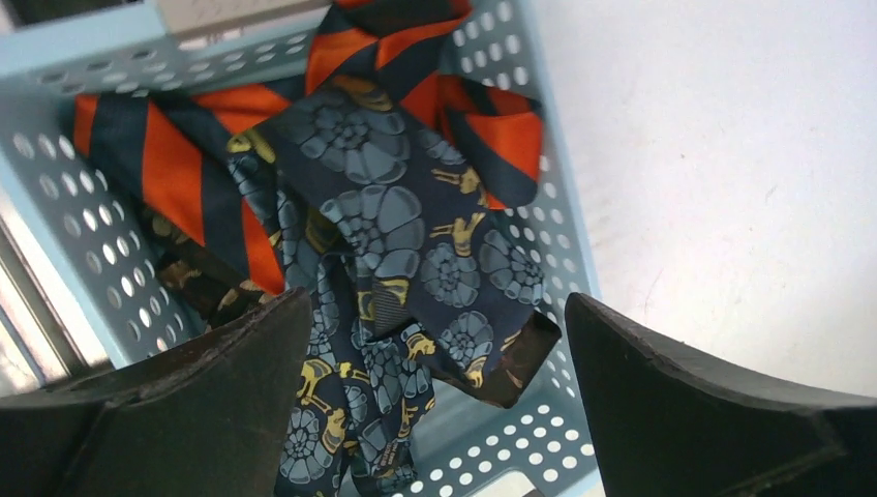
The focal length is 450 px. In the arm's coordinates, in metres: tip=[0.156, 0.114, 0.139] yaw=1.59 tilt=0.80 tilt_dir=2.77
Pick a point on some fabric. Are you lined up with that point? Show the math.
Fabric: at (305, 181)
Where the gripper would land if it went straight down: (398, 277)
Offset right in the picture ≈ -0.035 m
Offset up in the picture ≈ 0.040 m
Picture right, in the arm's axes = (cos(yaw), sin(yaw)) = (cos(1.59), sin(1.59)) = (-0.019, 1.000)
Picture up, in the arm's axes = (-sin(yaw), cos(yaw)) = (-1.000, -0.019)
Move = offset right × picture right + offset up × picture up = -0.035 × (-0.019, 1.000) + 0.040 × (-1.000, -0.019) = (-0.039, -0.036) m
Target = tip + move = (0.156, 0.114) + (-0.039, -0.036) = (0.117, 0.078) m
Length of the move = √((-0.039)² + (-0.036)²) = 0.053 m
Lined up (within 0.02 m)? 0.053 ≥ 0.02, so no
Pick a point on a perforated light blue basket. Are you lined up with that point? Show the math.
Perforated light blue basket: at (111, 51)
Where the gripper would land if it went straight down: (398, 277)
Offset right in the picture ≈ -0.096 m
Offset up in the picture ≈ 0.083 m
Picture right, in the arm's axes = (cos(yaw), sin(yaw)) = (cos(1.59), sin(1.59)) = (-0.019, 1.000)
Picture up, in the arm's axes = (-sin(yaw), cos(yaw)) = (-1.000, -0.019)
Move = offset right × picture right + offset up × picture up = -0.096 × (-0.019, 1.000) + 0.083 × (-1.000, -0.019) = (-0.081, -0.098) m
Target = tip + move = (0.156, 0.114) + (-0.081, -0.098) = (0.075, 0.016) m
Length of the move = √((-0.081)² + (-0.098)²) = 0.127 m
Lined up (within 0.02 m)? 0.127 ≥ 0.02, so no
